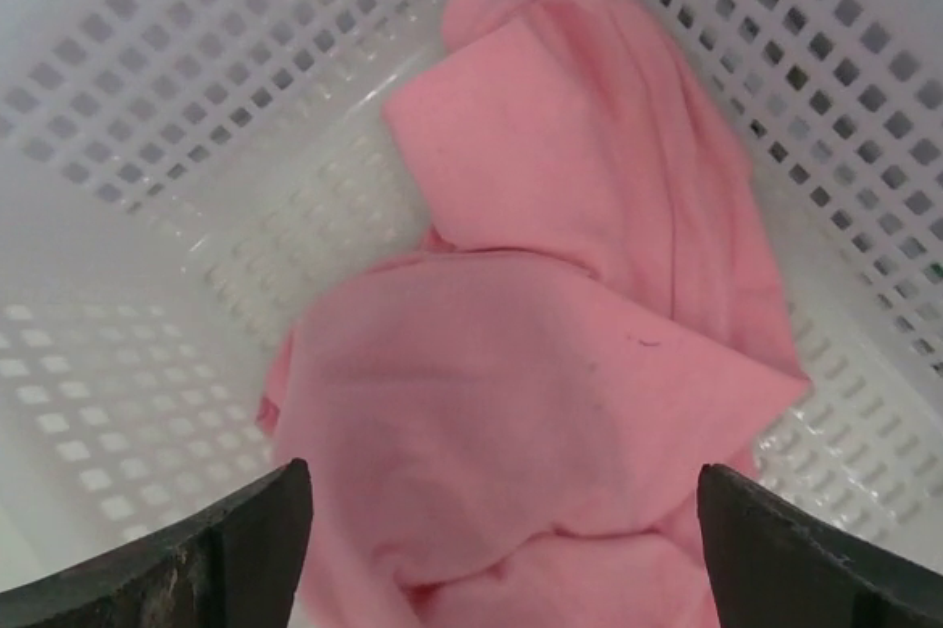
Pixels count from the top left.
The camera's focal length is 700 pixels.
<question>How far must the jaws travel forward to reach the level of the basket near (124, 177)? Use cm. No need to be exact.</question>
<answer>13 cm</answer>
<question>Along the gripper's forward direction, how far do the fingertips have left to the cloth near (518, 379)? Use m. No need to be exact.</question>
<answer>0.06 m</answer>
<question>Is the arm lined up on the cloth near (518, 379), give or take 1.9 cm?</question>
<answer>No</answer>
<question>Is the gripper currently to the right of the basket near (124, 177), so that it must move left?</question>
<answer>Yes</answer>
